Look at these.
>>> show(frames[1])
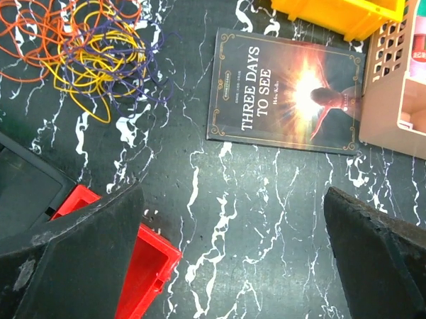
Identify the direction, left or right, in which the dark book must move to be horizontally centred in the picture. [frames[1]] left
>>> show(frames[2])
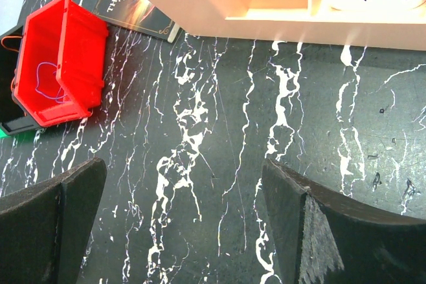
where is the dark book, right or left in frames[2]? left
